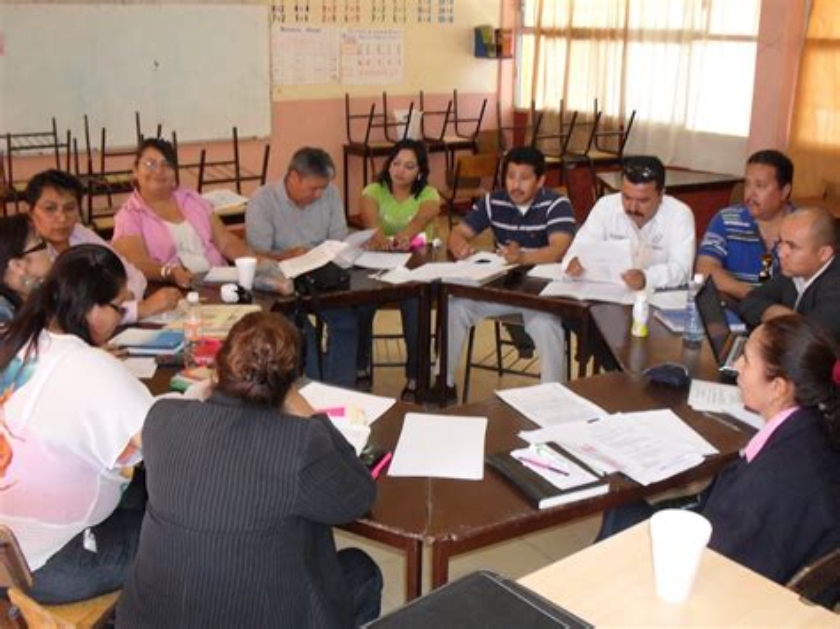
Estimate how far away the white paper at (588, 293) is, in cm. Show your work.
Edge pixels: (545, 287), (635, 295)
Actual span ≈ 33.7 cm
Span in pixels = √((635 - 545)² + (295 - 287)²) = 90 px
Focal length ≈ 950 px
Depth = focal length · actual span / span in pixels = 950 · 33.7 / 90 = 355.7 cm
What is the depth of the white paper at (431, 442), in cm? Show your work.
Edge pixels: (394, 449), (485, 448)
Actual span ≈ 21.4 cm
Span in pixels = √((485 - 394)² + (449 - 448)²) = 91 px
Depth = focal length · actual span / span in pixels = 950 · 21.4 / 91 = 223.4 cm
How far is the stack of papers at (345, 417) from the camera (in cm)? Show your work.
Edge pixels: (302, 385), (371, 431)
Actual span ≈ 21.3 cm
Span in pixels = √((371 - 302)² + (431 - 385)²) = 83 px
Depth = focal length · actual span / span in pixels = 950 · 21.3 / 83 = 243.8 cm
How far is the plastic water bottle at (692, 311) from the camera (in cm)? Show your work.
Edge pixels: (698, 273), (691, 347)
Actual span ≈ 23.7 cm
Span in pixels = √((698 - 691)² + (347 - 273)²) = 74 px
Depth = focal length · actual span / span in pixels = 950 · 23.7 / 74 = 304.3 cm
